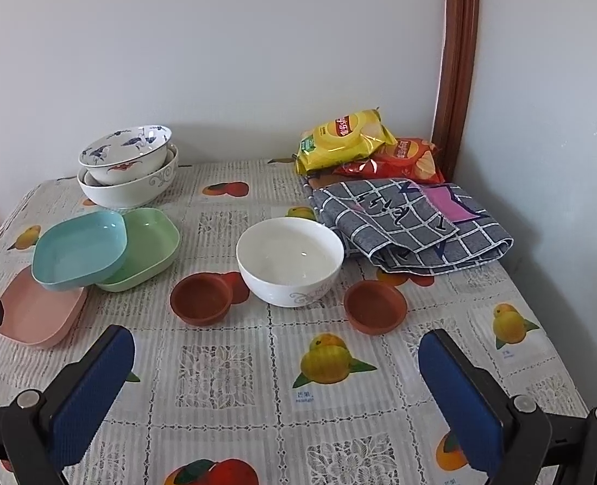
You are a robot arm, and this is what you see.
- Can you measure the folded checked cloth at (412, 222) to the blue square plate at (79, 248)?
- 0.488 m.
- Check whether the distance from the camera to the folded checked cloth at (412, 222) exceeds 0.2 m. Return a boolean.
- True
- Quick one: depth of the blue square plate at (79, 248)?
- 0.403 m.
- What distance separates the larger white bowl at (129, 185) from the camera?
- 0.476 m.
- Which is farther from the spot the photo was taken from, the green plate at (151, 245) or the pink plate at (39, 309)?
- The green plate.
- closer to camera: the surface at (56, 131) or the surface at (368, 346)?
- The surface at (368, 346).
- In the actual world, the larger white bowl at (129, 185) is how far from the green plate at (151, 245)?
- 0.109 m.
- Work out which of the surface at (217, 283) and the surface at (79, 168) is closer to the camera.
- The surface at (217, 283).
